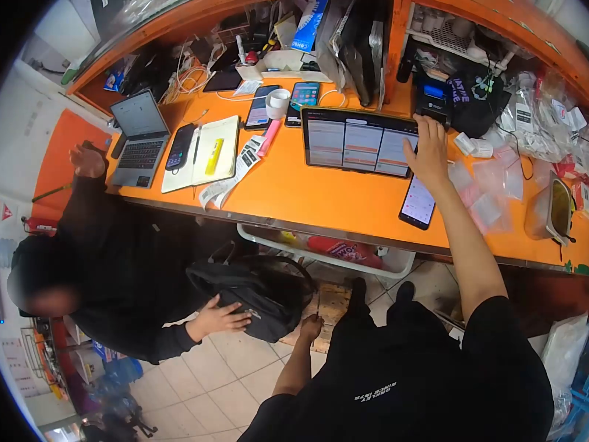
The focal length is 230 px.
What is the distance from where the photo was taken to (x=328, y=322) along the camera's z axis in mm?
845

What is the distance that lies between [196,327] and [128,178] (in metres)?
0.613

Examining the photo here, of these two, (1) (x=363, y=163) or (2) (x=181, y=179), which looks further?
(2) (x=181, y=179)

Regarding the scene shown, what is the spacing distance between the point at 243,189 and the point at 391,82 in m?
0.470

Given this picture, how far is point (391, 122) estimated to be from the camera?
385mm

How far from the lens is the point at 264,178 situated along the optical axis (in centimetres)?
56.3

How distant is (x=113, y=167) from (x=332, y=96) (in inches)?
36.49

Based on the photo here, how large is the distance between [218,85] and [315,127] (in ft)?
1.718

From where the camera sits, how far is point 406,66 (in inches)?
19.09

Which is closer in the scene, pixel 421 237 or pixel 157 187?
pixel 421 237

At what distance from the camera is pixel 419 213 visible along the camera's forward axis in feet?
1.528

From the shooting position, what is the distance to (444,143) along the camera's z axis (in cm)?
34.5

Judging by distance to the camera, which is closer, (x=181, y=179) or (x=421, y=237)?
(x=421, y=237)

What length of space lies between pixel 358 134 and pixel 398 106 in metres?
0.250

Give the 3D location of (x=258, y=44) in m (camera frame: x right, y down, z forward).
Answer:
(-0.126, -0.534, 0.529)

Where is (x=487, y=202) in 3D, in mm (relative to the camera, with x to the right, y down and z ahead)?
(498, -56, 428)

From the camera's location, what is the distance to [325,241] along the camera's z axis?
100.8cm

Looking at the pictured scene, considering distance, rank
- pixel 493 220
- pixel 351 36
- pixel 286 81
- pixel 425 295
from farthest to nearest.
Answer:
pixel 425 295 > pixel 286 81 > pixel 493 220 > pixel 351 36

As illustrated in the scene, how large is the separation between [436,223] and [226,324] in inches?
25.19

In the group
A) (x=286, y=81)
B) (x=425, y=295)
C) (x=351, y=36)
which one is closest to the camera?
(x=351, y=36)

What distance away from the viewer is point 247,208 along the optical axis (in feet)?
1.858

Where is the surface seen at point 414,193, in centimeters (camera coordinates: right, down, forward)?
(28.2, -6.9, 47.9)

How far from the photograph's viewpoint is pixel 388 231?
480mm
